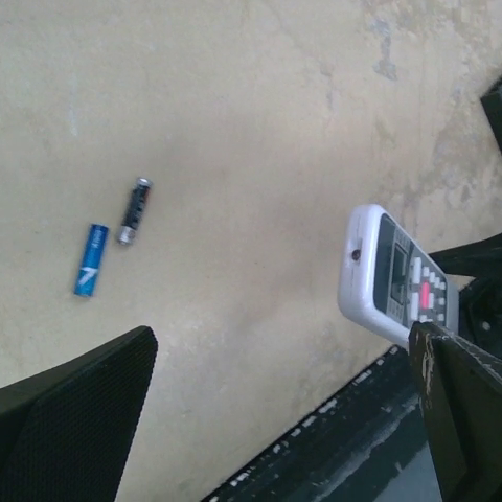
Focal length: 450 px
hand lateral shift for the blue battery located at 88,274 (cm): 12.1 to the left
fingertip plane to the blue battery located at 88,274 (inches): 3.3
